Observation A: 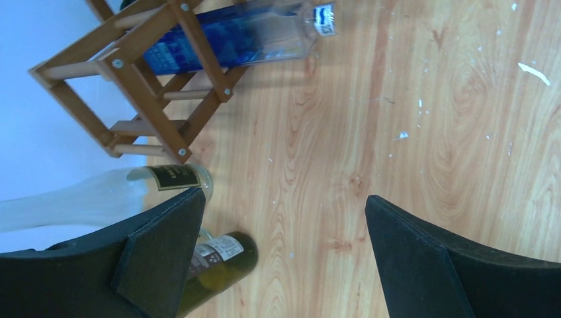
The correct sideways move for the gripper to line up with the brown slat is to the left.
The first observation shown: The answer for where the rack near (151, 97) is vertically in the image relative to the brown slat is down.
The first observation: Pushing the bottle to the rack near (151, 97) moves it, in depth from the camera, closer
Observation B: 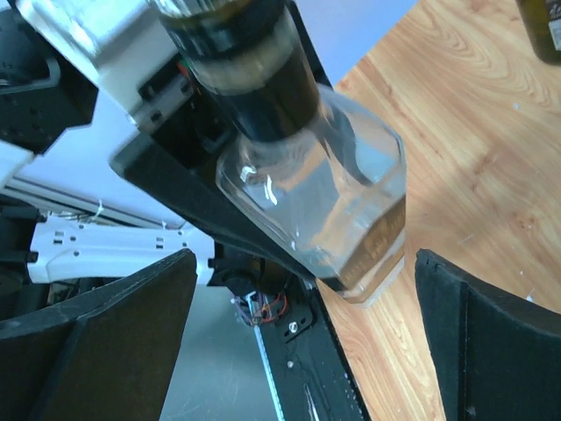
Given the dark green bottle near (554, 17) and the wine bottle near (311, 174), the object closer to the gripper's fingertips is the wine bottle.
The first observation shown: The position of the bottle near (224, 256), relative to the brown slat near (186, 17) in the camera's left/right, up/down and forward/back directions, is 2 centimetres to the right, 28 centimetres down and 9 centimetres forward.
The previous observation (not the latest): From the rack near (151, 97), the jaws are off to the right as seen in the photo.
